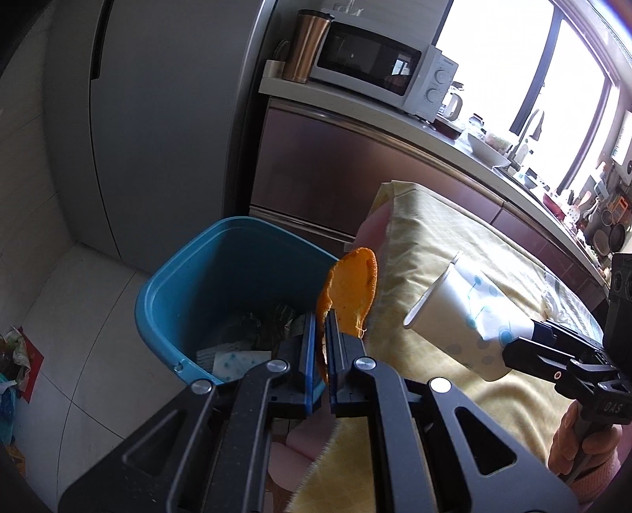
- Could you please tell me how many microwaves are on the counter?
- There is one microwave on the counter.
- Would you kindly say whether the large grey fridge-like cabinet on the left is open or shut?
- It is shut.
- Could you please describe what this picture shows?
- In a kitchen, black gripper jaws hold an orange item by a blue bin with rubbish in it, while another gripper on the right holds a dotted paper cup near a person in a yellowish apron-like cloth.
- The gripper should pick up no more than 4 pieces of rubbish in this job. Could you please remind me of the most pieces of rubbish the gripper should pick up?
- 4 pieces
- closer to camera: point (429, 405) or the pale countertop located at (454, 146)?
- point (429, 405)
